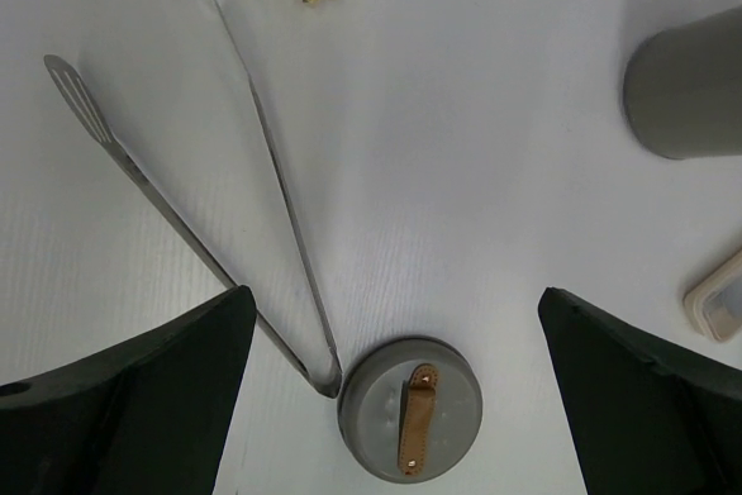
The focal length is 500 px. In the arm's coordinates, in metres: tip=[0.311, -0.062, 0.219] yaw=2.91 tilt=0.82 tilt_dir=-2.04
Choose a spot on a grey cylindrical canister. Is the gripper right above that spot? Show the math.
Grey cylindrical canister: pixel (718, 85)
Going straight down, the gripper lands at: (330, 241)
Error right in the picture ≈ 0.230 m
Error up in the picture ≈ 0.105 m
Picture right, in the arm's axes = (cos(yaw), sin(yaw)) = (cos(2.91), sin(2.91)) = (-0.973, 0.230)
Picture up, in the arm's axes = (-sin(yaw), cos(yaw)) = (-0.230, -0.973)
Move = error right * picture right + error up * picture up = 0.230 * (-0.973, 0.230) + 0.105 * (-0.230, -0.973) = (-0.248, -0.049) m
Goal = tip + move = (0.311, -0.062) + (-0.248, -0.049) = (0.063, -0.111) m
Length of the move = sqrt((-0.248)^2 + (-0.049)^2) = 0.253 m
Lined up (within 0.02 m)? 0.253 >= 0.02, so no
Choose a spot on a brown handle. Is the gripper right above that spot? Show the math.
Brown handle: pixel (421, 401)
Going straight down, the gripper lands at: (330, 241)
Error right in the picture ≈ 0.059 m
Error up in the picture ≈ -0.109 m
Picture right, in the arm's axes = (cos(yaw), sin(yaw)) = (cos(2.91), sin(2.91)) = (-0.973, 0.230)
Picture up, in the arm's axes = (-sin(yaw), cos(yaw)) = (-0.230, -0.973)
Move = error right * picture right + error up * picture up = 0.059 * (-0.973, 0.230) + (-0.109) * (-0.230, -0.973) = (-0.032, 0.120) m
Goal = tip + move = (0.311, -0.062) + (-0.032, 0.120) = (0.279, 0.058) m
Length of the move = sqrt((-0.032)^2 + 0.120^2) = 0.124 m
Lined up (within 0.02 m)? 0.124 >= 0.02, so no
